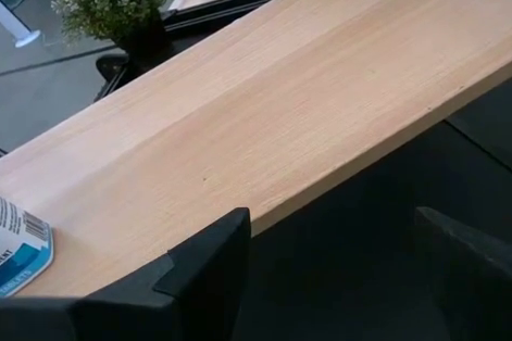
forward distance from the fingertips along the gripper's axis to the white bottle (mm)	49
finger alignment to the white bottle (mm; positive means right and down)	(-156, +43)
